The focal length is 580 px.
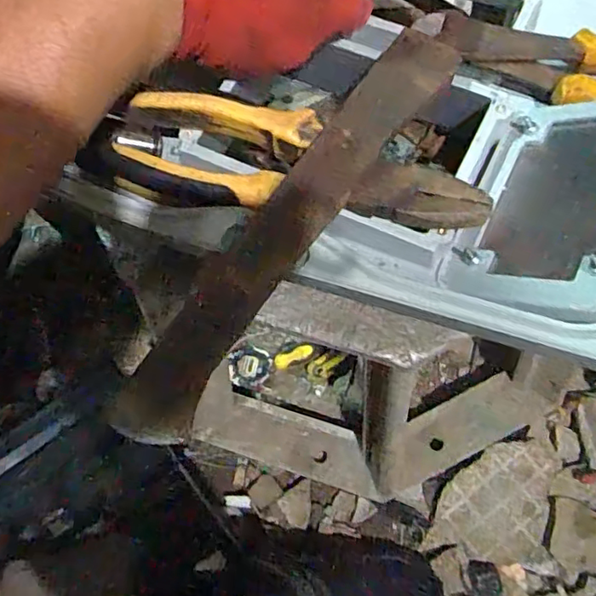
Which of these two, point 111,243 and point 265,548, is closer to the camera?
point 111,243

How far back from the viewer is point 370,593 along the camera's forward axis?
0.55 metres

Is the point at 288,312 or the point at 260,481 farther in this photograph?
the point at 260,481

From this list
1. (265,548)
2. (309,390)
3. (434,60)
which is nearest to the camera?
(434,60)

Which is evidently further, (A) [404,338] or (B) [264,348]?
(B) [264,348]

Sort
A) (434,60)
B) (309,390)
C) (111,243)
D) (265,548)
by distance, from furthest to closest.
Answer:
(309,390)
(265,548)
(434,60)
(111,243)

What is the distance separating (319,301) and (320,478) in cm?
34.9

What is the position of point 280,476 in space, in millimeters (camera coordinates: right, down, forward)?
(-18, 187, 608)

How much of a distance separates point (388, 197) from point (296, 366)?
0.42 meters

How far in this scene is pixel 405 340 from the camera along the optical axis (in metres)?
0.29

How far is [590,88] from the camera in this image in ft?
0.94

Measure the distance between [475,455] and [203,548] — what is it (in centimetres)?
28.9

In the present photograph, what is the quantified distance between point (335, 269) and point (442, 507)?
423 millimetres

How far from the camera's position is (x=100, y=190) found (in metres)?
0.26

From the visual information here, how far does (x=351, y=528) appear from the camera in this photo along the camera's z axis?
59.0 centimetres

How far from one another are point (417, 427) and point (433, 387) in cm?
6.9

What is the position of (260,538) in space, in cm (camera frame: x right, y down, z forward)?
(-3.8, 23.9, 57.7)

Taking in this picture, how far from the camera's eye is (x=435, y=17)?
1.028 feet

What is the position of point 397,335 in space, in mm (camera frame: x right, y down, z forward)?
(51, 19, 297)

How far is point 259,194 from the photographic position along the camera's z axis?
25.3 cm

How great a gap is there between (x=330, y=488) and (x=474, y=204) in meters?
0.42

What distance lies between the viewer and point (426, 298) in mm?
233

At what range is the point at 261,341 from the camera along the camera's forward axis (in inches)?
26.82
